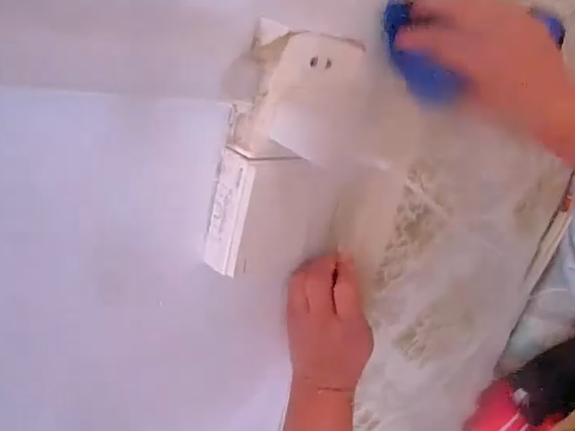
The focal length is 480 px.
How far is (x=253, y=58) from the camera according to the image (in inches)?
11.86

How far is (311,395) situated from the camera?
43.4 cm

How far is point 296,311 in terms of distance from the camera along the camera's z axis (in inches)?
17.36

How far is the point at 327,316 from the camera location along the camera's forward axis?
42.6 centimetres

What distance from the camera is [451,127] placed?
1.330ft

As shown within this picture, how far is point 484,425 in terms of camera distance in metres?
0.89

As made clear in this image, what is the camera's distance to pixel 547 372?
852mm

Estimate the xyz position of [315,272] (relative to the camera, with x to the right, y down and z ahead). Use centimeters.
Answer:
(2.4, 5.1, 43.4)

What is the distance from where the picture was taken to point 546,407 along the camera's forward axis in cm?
84.7

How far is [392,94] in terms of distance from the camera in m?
0.39
